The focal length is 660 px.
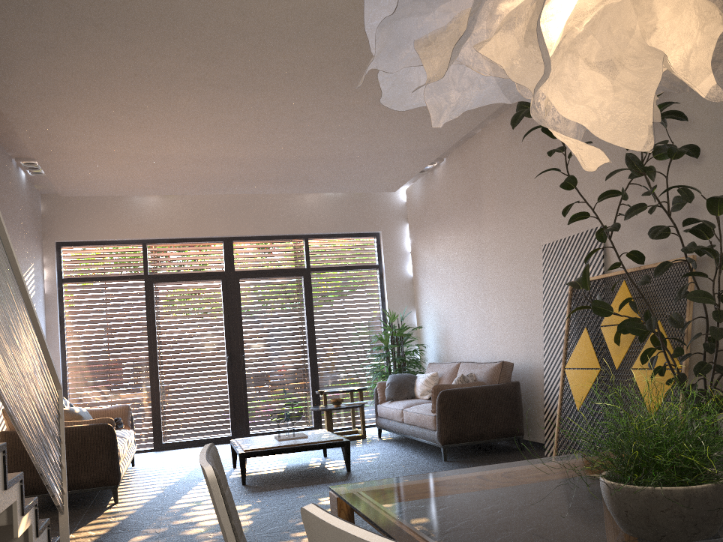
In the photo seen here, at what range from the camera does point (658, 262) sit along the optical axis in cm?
499

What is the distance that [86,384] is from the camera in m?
8.83

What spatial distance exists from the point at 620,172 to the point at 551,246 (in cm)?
115

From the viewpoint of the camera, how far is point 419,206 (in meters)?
9.71

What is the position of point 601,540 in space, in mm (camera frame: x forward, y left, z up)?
(1268, -467, -523)

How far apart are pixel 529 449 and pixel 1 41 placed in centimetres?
575

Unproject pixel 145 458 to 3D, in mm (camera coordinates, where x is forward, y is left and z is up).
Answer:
(8248, 2718, -2362)

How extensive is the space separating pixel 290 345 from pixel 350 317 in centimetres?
100

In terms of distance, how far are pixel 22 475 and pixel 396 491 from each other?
209 cm

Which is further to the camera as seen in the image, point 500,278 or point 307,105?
point 500,278

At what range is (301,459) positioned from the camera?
7.20 m

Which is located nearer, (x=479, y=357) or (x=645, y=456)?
(x=645, y=456)

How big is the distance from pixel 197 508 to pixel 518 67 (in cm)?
472

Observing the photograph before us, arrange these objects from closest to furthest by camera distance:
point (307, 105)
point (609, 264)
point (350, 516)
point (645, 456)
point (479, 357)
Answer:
point (645, 456) < point (350, 516) < point (609, 264) < point (307, 105) < point (479, 357)

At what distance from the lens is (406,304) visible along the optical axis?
10011 mm

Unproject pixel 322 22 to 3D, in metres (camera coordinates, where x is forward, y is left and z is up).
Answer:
(4.72, 0.27, 1.73)

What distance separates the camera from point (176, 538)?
425 centimetres

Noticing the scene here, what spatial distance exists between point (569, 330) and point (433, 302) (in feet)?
11.7

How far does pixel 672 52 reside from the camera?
4.20ft

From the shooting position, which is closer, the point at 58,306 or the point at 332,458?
the point at 332,458

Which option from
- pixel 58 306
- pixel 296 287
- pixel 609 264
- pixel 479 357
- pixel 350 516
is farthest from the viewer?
pixel 296 287

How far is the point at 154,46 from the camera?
15.9 feet

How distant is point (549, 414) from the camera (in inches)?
244
